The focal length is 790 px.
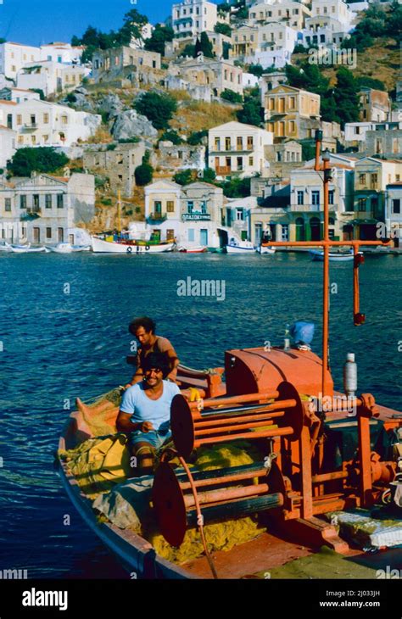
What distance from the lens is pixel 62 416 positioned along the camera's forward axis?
17594 mm

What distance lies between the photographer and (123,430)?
32.9 feet

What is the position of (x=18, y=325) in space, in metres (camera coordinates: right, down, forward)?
(-8.03, 0.69, 34.81)

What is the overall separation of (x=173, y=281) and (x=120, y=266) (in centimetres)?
1669

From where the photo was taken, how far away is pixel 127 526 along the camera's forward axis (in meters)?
8.63

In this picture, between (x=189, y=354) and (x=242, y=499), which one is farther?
(x=189, y=354)

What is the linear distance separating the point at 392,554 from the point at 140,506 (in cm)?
269

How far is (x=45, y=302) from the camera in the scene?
145 ft

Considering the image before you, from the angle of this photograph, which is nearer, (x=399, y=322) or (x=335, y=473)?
(x=335, y=473)

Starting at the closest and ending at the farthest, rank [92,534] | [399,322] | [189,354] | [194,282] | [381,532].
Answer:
[381,532]
[92,534]
[189,354]
[399,322]
[194,282]

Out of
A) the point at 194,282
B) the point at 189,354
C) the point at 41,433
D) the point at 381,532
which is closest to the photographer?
the point at 381,532

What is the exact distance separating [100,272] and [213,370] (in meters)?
52.9

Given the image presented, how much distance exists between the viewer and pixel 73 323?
35781 millimetres

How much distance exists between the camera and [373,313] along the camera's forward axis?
38.4 metres

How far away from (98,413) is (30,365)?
12281 millimetres

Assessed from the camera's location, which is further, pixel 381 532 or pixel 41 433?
pixel 41 433

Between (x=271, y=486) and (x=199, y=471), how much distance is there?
822mm

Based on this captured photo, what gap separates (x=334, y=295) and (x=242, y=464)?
3969 cm

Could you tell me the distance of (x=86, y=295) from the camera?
48.3 meters

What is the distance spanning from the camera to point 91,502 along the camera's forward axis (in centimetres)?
950

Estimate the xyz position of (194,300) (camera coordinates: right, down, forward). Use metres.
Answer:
(-0.37, -0.52, 46.06)

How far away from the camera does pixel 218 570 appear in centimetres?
803

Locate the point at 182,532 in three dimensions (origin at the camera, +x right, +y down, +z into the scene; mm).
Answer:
(-180, 2205, 7820)
